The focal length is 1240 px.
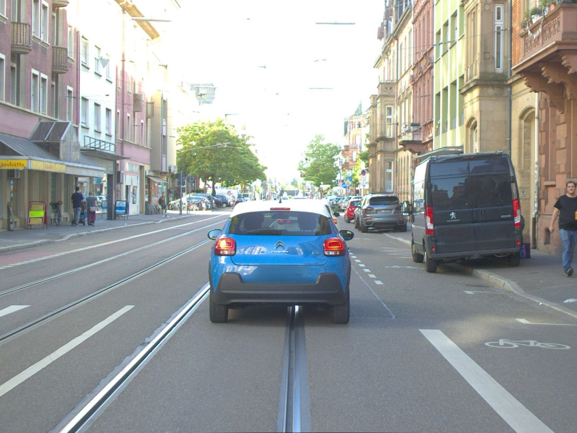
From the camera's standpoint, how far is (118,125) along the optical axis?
7437cm

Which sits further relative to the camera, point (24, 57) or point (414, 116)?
point (414, 116)

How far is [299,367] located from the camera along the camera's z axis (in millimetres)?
11347

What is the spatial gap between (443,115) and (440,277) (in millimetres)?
38026

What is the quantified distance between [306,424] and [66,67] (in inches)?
2007

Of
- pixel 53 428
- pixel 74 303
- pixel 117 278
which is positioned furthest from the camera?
pixel 117 278

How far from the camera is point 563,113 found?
3324 cm

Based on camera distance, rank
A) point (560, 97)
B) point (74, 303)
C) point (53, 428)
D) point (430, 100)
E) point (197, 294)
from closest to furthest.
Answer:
1. point (53, 428)
2. point (74, 303)
3. point (197, 294)
4. point (560, 97)
5. point (430, 100)

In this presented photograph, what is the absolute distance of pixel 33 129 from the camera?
5071 centimetres

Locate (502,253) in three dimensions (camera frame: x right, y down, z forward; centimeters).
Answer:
(455, 79, 2615)

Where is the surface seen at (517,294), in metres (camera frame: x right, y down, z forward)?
(3.90, 1.32, 21.00)

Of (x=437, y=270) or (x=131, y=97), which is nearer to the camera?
(x=437, y=270)

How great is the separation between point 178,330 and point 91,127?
50769 mm

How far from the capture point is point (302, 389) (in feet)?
33.5

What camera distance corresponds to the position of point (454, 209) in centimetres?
2593

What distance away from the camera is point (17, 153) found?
4534 centimetres

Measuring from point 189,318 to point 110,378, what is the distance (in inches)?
208

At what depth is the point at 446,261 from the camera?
26.6 metres

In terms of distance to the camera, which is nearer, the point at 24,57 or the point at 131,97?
the point at 24,57

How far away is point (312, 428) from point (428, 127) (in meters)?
59.5

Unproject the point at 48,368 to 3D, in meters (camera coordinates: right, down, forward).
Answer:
(-2.11, 1.32, 10.89)

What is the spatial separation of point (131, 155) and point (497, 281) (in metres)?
51.9

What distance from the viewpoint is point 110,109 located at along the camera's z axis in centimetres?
7062
